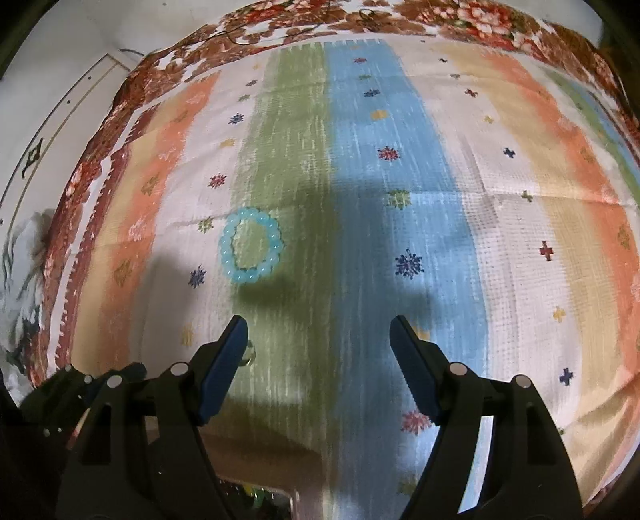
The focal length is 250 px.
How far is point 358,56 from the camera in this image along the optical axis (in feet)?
1.01

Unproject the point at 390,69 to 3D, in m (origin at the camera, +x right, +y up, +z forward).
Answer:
(0.106, 0.287, 0.279)

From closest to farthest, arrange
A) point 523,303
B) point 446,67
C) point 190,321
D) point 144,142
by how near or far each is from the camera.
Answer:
point 523,303, point 190,321, point 446,67, point 144,142

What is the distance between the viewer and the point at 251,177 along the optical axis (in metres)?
0.25

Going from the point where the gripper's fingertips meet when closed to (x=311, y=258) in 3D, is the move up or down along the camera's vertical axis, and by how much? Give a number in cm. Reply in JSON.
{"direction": "up", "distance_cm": 3.7}

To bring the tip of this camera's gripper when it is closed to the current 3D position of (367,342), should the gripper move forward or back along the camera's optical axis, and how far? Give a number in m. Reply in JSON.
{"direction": "forward", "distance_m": 0.038}

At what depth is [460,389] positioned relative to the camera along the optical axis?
0.06 m

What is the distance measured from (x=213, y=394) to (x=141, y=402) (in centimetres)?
2.8

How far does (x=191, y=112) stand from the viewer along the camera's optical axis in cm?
34.1

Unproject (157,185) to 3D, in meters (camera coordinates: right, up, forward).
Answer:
(-0.232, 0.105, 0.284)

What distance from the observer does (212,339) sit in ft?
0.62

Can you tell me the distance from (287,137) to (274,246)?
138mm

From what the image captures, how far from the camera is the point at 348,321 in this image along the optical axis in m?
0.18

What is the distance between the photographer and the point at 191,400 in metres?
0.06

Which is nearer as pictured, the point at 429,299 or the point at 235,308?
the point at 429,299

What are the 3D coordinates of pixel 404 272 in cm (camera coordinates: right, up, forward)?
(6.4, -1.0, 17.9)

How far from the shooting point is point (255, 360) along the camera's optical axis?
0.18 meters

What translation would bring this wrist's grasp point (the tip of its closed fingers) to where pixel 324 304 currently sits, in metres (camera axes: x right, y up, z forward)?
(0.002, 0.002, 0.055)

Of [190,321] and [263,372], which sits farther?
[190,321]

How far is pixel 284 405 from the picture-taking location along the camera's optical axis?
16.2cm

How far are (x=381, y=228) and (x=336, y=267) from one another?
0.05 m

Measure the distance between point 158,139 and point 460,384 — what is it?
509 millimetres

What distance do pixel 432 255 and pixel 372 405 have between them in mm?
121

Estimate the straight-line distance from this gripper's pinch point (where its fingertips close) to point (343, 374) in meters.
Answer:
0.06

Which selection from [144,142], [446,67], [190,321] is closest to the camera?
[190,321]

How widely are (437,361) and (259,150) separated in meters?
0.27

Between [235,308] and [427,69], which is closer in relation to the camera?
[235,308]
